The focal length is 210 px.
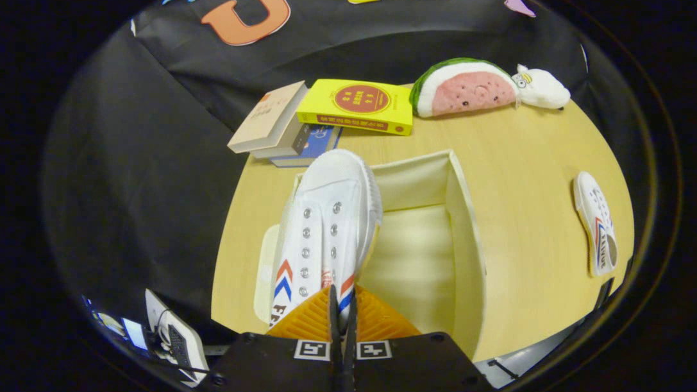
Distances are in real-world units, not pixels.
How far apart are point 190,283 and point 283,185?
30.02 inches

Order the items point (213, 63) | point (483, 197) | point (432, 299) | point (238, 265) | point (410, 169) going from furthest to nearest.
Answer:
point (213, 63), point (238, 265), point (483, 197), point (432, 299), point (410, 169)

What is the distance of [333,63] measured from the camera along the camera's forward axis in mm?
587

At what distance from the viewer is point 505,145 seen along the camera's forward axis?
1.162 feet

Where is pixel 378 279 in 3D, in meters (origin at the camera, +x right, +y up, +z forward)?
(0.049, -0.156, 0.311)

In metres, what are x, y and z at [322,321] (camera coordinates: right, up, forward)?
(-0.015, -0.079, 0.093)

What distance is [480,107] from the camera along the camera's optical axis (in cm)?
38.8

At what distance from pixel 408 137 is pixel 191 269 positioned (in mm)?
1052

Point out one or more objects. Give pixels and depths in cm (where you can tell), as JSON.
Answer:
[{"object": "white canvas shoe", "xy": [324, 229]}, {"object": "yellow book", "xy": [360, 106], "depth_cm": 45.3}, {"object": "small white plush", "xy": [541, 88]}, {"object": "open cream storage box", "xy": [465, 242]}, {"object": "watermelon plush", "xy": [462, 86], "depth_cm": 35.5}]

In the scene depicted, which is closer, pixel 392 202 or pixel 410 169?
pixel 410 169

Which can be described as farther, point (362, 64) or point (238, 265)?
point (362, 64)

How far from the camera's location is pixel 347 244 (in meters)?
0.139

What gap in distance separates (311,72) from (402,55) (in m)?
0.339

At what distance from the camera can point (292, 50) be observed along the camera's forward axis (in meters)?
0.535

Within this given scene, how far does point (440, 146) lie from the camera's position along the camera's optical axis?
41.6 centimetres

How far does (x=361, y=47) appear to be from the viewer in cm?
51.7

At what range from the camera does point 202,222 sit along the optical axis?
0.766 meters

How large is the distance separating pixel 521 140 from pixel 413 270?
1.382ft
